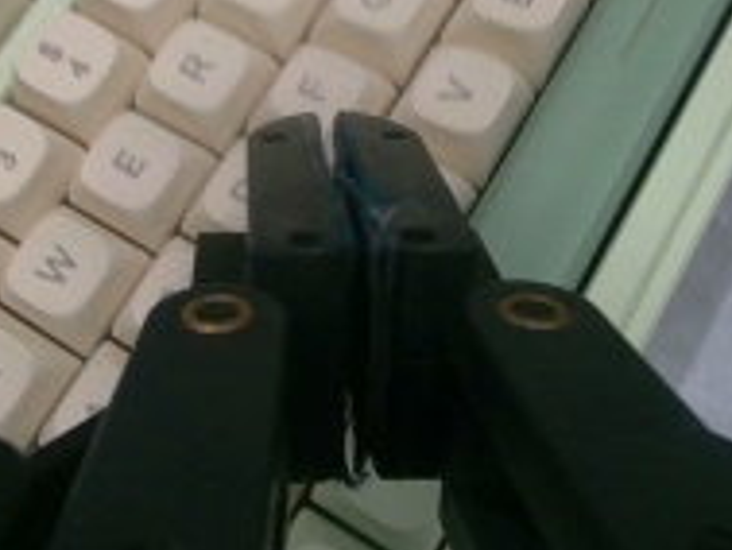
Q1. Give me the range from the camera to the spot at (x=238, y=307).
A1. roughly 3.1 inches

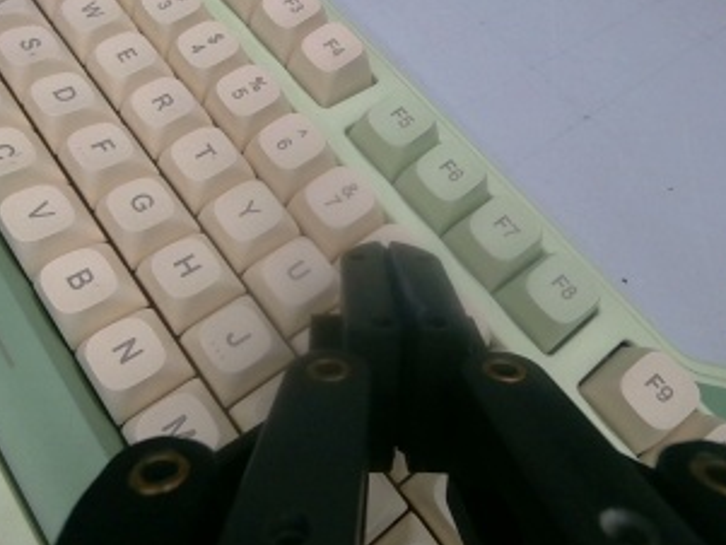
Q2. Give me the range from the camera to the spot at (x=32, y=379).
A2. roughly 3.8 inches

